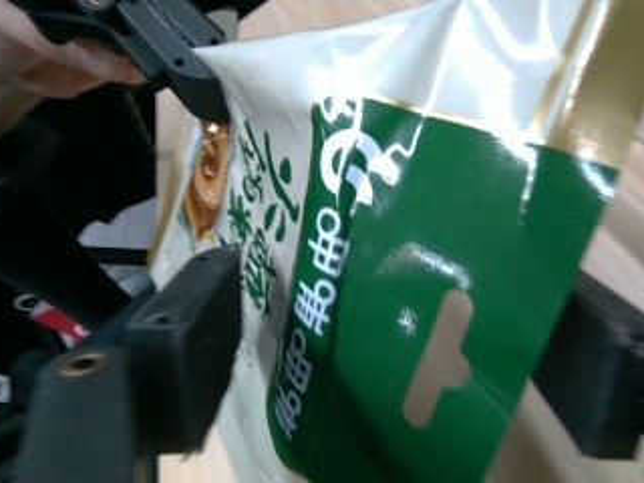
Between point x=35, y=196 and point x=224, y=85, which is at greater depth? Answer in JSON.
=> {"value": "point x=35, y=196"}
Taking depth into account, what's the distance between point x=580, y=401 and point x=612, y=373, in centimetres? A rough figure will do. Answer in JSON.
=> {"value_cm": 1}
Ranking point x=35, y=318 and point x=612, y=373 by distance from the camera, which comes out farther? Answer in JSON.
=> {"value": "point x=35, y=318"}
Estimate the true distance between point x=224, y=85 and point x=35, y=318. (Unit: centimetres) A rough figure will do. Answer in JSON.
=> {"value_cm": 125}
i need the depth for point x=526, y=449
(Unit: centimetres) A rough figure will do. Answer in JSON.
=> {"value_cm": 12}
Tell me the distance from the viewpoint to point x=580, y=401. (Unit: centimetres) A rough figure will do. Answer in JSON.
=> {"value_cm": 7}
